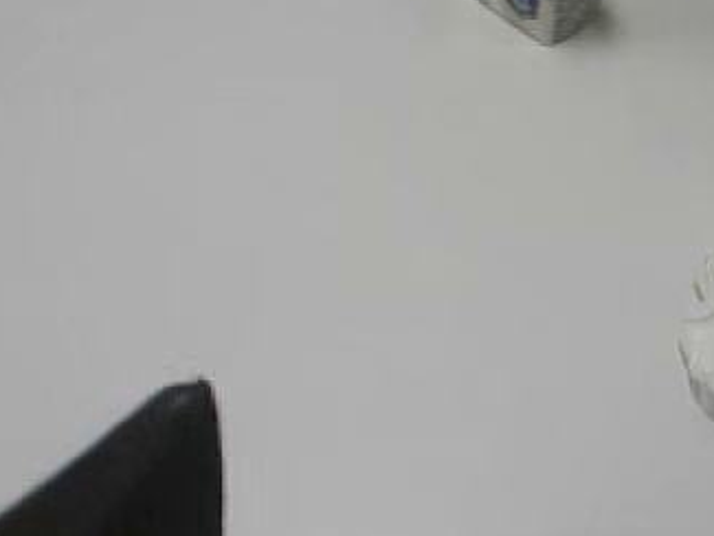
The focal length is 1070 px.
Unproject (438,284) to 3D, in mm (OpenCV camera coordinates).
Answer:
(32, 7, 432)

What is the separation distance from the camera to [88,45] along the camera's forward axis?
528 mm

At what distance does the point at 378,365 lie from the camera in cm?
41.1

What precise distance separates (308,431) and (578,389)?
10.0 centimetres

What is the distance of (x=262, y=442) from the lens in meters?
0.395

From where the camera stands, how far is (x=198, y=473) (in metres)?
0.116

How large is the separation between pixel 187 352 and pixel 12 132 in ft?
0.482

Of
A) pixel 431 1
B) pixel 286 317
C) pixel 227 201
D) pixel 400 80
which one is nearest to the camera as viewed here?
pixel 286 317

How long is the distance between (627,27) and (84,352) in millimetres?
294

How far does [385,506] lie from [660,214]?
171 mm

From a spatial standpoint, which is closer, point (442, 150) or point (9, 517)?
point (9, 517)

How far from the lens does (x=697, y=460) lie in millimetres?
379

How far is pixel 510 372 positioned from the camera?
1.330 feet

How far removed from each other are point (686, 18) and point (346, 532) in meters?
0.309

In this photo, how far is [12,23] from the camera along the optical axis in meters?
0.541

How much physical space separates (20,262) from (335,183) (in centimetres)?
12.8

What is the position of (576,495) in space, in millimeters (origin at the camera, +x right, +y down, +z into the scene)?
(76, 78, 375)

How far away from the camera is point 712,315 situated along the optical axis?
0.412m

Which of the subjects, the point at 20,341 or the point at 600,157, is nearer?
the point at 20,341

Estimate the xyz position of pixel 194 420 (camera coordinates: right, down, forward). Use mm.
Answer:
(-16, 15, 113)

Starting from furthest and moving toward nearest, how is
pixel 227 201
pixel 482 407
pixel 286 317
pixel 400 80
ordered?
1. pixel 400 80
2. pixel 227 201
3. pixel 286 317
4. pixel 482 407

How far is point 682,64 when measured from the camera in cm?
50.0

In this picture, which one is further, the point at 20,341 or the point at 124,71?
the point at 124,71
